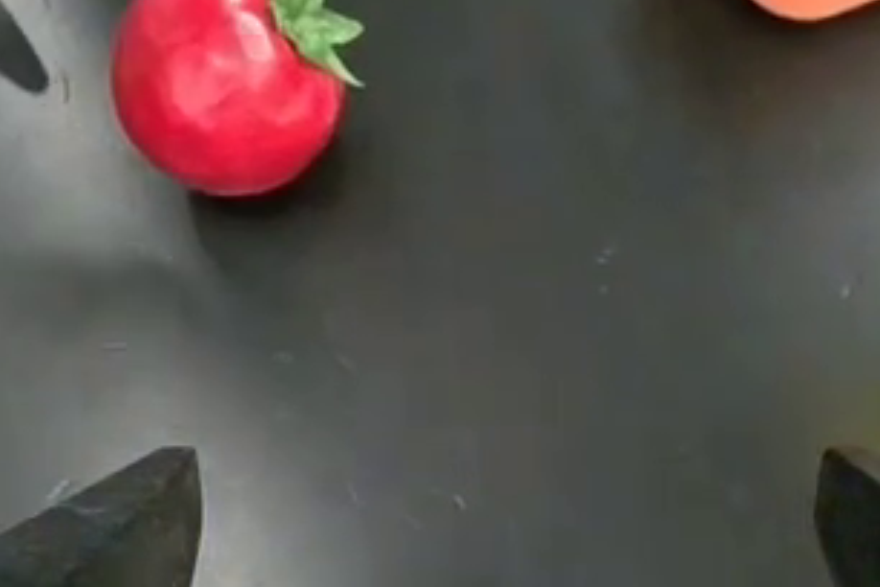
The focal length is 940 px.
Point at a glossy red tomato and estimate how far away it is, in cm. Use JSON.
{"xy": [228, 73], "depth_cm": 24.9}
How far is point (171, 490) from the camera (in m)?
0.095
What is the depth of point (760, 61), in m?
0.325
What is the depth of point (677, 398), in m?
0.284
